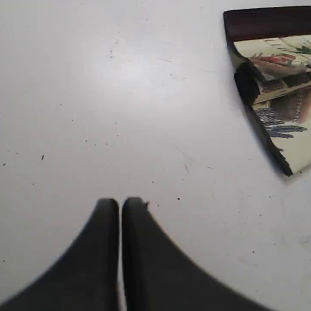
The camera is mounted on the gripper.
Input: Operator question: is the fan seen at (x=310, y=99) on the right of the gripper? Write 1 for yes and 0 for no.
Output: 1
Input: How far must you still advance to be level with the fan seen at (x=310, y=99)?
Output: Close to 19.4 cm.
